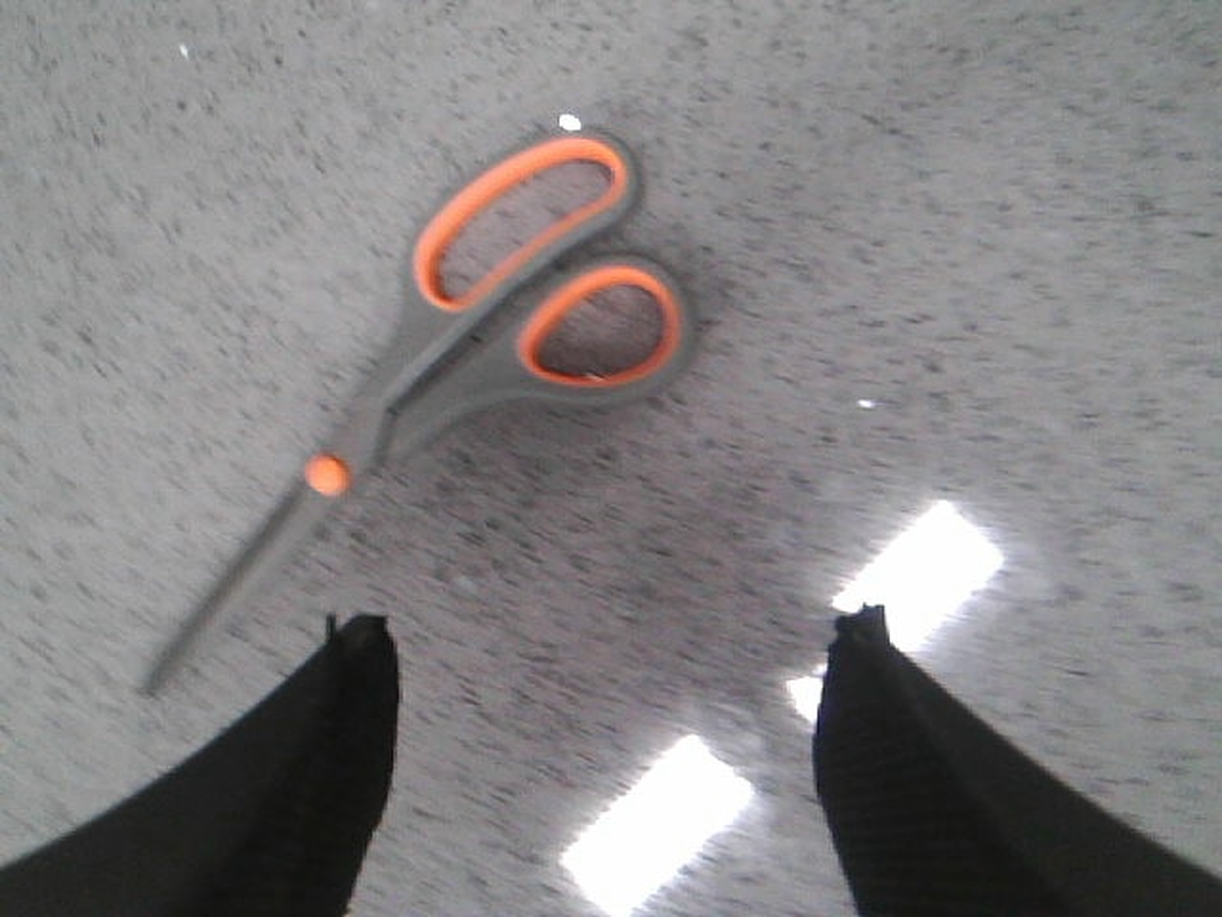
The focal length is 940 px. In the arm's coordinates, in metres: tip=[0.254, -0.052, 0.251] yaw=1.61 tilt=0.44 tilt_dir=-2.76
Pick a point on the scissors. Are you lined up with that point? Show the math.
Scissors: at (455, 362)
Going straight down, the gripper lands at: (676, 574)
Error right in the picture ≈ -0.062 m
Error up in the picture ≈ 0.055 m
Picture right, in the arm's axes = (cos(yaw), sin(yaw)) = (cos(1.61), sin(1.61)) = (-0.039, 0.999)
Picture up, in the arm's axes = (-sin(yaw), cos(yaw)) = (-0.999, -0.039)
Move = error right × picture right + error up × picture up = -0.062 × (-0.039, 0.999) + 0.055 × (-0.999, -0.039) = (-0.053, -0.064) m
Target = tip + move = (0.254, -0.052) + (-0.053, -0.064) = (0.201, -0.116) m
Distance to move = √((-0.053)² + (-0.064)²) = 0.083 m
Lined up (within 0.02 m)? 0.083 ≥ 0.02, so no
